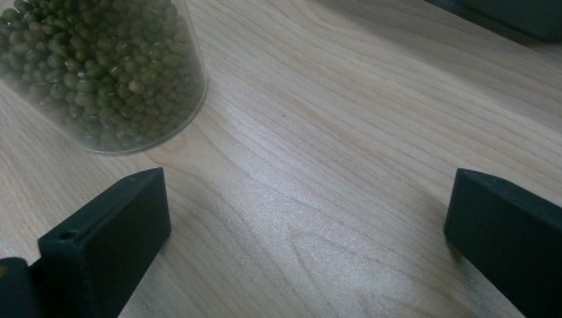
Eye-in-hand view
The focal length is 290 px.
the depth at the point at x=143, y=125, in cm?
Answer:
About 9.5 centimeters from the camera.
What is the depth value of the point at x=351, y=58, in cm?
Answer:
Somewhere near 12.4 centimeters.
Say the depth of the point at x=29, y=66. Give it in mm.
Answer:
The camera is 72 millimeters from the point at x=29, y=66.
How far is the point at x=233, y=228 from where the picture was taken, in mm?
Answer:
Close to 91 millimeters.
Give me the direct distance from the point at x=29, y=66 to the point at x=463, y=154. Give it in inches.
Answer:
I'd say 5.3 inches.
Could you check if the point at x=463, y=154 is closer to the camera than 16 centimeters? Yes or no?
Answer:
yes
